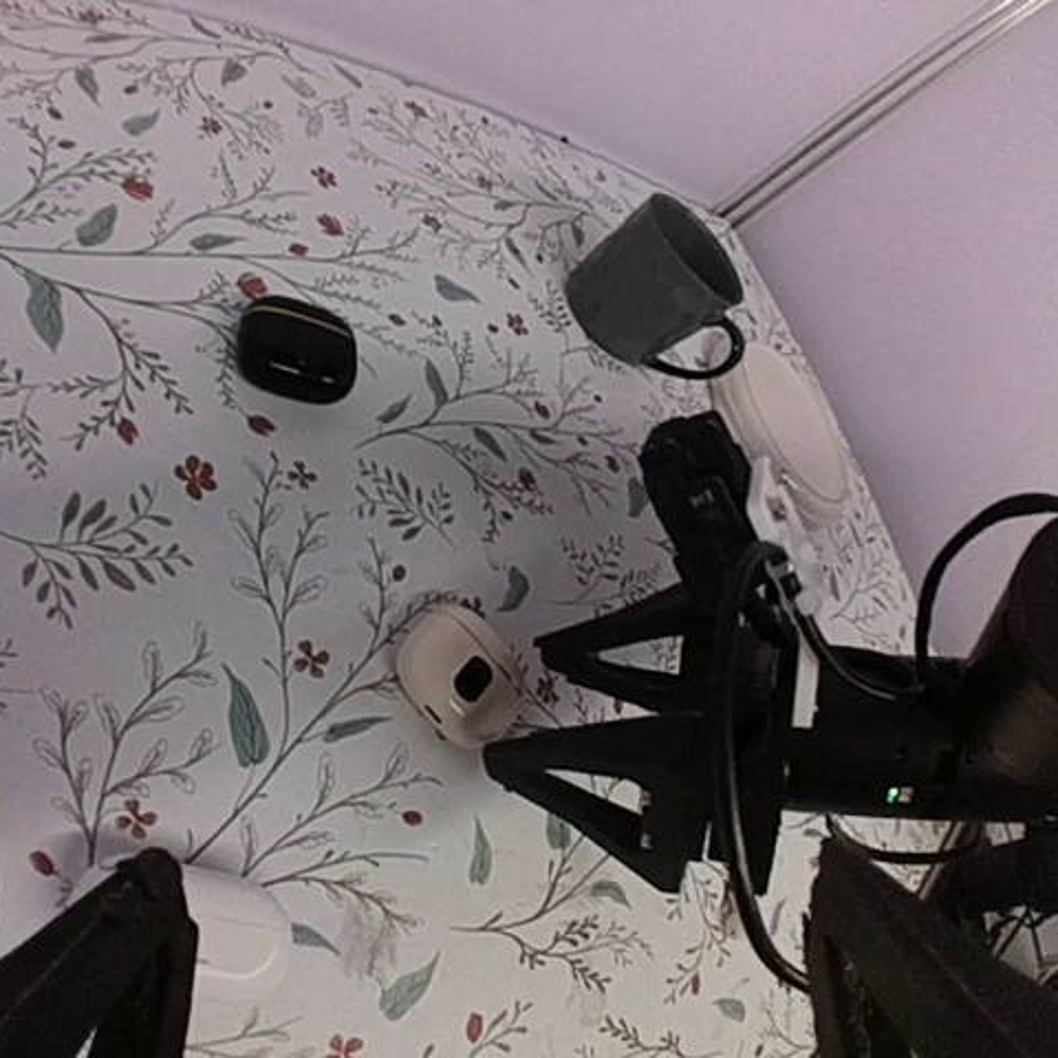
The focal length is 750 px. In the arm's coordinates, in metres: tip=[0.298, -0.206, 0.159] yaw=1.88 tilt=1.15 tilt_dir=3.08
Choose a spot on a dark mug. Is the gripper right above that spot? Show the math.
Dark mug: pixel (657, 281)
Where the gripper would land: (199, 905)
Offset right in the image ≈ 0.191 m
Offset up in the image ≈ 0.352 m
Image right, in the arm's axes = (cos(yaw), sin(yaw)) = (cos(1.88), sin(1.88)) = (-0.304, 0.953)
Image up, in the arm's axes = (-sin(yaw), cos(yaw)) = (-0.953, -0.304)
Move = offset right × image right + offset up × image up = 0.191 × (-0.304, 0.953) + 0.352 × (-0.953, -0.304) = (-0.394, 0.075) m
Goal = tip + move = (0.298, -0.206) + (-0.394, 0.075) = (-0.096, -0.131) m
Length of the move = √((-0.394)² + 0.075²) = 0.401 m
Lined up (within 0.02 m)? 0.401 ≥ 0.02, so no
